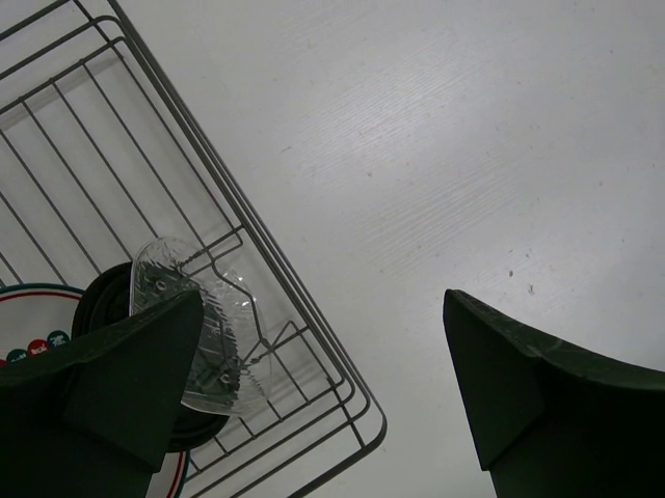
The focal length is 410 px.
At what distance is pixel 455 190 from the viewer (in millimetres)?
397

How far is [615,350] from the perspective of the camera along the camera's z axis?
1.380ft

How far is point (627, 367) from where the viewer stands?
7.5cm

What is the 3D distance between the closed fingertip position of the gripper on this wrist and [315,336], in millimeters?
253

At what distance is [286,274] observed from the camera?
15.32 inches

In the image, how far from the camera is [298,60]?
1.237ft

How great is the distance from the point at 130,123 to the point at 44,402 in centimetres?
35.7

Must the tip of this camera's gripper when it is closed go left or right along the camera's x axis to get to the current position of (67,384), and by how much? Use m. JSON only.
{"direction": "left", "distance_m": 0.045}

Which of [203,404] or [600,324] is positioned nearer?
[203,404]

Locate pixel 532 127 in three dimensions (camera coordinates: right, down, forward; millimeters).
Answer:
(194, -126, 398)

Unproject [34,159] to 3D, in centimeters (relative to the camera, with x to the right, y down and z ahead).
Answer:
(-27.1, -8.6, 36.3)

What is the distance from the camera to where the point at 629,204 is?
1.349 feet

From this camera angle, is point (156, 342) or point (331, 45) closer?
point (156, 342)

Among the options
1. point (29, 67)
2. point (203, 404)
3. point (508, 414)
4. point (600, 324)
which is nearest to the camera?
point (508, 414)

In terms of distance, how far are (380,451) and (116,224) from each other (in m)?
0.337

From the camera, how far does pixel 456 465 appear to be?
16.37 inches

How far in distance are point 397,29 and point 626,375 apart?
390 millimetres

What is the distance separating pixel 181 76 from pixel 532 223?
0.365 metres

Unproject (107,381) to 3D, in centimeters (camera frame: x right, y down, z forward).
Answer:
(-5.1, 2.8, 9.0)

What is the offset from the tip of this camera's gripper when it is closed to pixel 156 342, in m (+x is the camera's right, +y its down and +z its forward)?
(-0.045, 0.009, -0.036)

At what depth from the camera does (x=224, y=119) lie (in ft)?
1.232

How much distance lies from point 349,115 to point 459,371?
0.306m

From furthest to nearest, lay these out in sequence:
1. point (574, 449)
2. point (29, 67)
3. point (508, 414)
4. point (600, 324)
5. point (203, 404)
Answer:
point (600, 324) > point (29, 67) > point (203, 404) > point (508, 414) > point (574, 449)

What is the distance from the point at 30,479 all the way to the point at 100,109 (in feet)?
1.233

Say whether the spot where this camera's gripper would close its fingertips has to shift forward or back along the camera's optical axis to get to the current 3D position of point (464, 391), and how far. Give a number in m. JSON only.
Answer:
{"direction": "back", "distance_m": 0.022}

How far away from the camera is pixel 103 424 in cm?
8.8

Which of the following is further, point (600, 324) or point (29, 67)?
point (600, 324)
